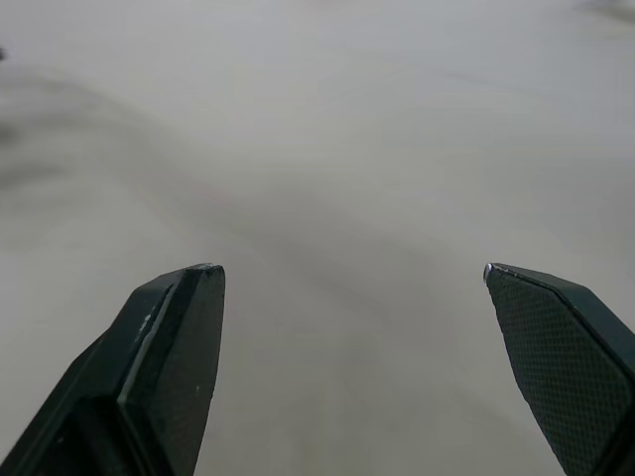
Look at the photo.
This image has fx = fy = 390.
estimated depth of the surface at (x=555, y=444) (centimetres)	7
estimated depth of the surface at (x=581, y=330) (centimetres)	7
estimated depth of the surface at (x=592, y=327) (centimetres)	6
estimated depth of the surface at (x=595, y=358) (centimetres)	6
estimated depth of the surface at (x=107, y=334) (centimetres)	6
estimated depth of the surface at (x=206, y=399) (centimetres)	8
